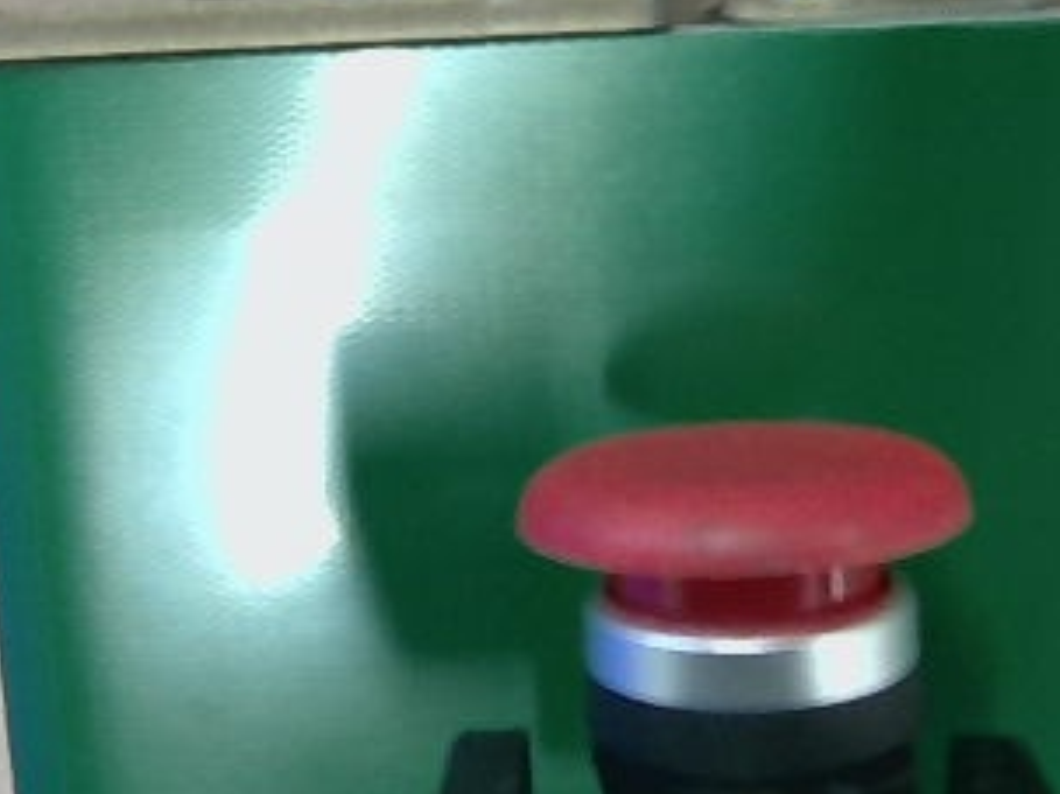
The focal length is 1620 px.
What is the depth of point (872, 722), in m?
0.136
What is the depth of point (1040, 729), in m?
0.179
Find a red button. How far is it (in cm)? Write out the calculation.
Pixel: (739, 512)
Opposite edges: (519, 524), (963, 524)
Apparent span = 963 - 519 = 444 px
Real span ≈ 4.0 cm
Distance = focal length · real span / apparent span = 1620 · 4.0 / 444 = 14.6 cm
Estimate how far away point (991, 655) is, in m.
0.178
